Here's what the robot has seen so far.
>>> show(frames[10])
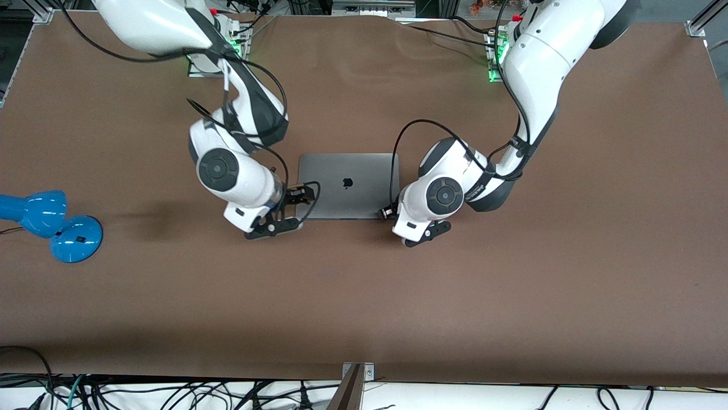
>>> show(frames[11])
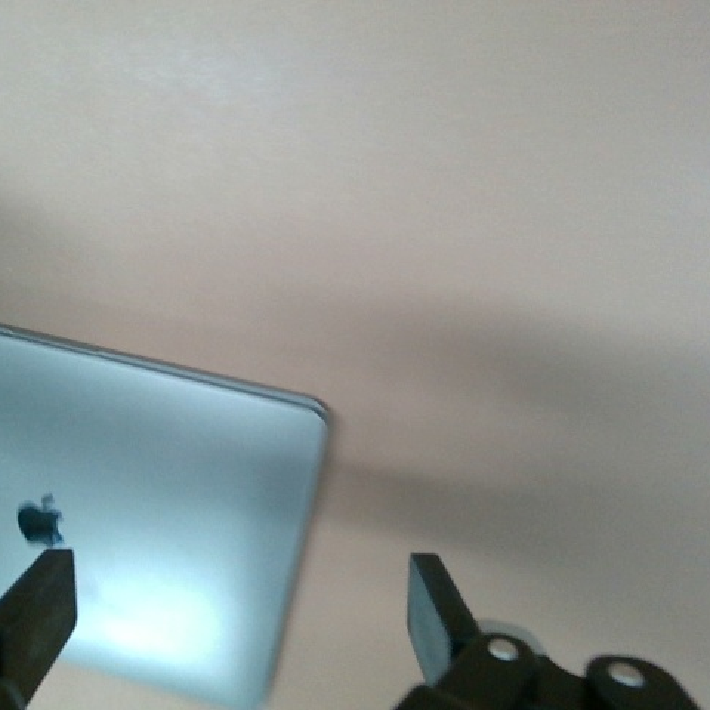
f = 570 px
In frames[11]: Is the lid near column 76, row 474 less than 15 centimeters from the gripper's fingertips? no
